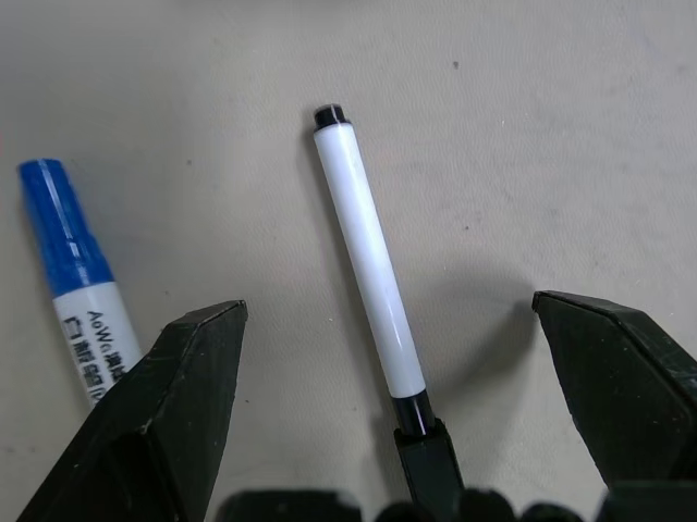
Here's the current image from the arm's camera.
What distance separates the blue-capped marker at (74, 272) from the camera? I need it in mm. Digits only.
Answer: 102
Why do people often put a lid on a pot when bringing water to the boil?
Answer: A lid keeps the heat in, so the water boils sooner.
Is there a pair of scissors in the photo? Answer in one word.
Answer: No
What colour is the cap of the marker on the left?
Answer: The cap of the marker on the left is blue.
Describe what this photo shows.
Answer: Two markers lie on a pale, slightly speckled surface, one near the middle and the other at the left with printed writing on it. The dark jaws of a gripper reach in from the lower left and right, and soft shadows fall across the surface.
